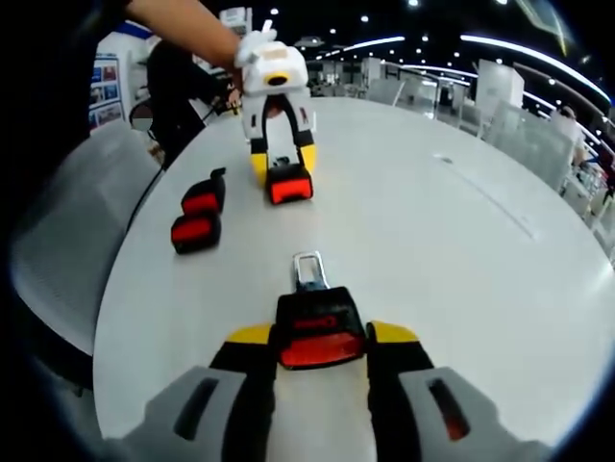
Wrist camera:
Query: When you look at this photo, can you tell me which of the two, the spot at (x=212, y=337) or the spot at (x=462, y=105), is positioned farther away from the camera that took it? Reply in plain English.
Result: That's the spot at (x=462, y=105).
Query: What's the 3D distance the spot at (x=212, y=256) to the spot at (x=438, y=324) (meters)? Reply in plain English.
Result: The distance is about 0.204 m.
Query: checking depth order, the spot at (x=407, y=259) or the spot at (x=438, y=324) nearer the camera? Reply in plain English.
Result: The spot at (x=438, y=324) sits closer.
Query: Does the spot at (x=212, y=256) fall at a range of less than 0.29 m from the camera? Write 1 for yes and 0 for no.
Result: 1
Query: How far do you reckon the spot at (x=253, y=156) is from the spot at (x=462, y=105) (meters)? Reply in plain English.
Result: approx 3.470 m
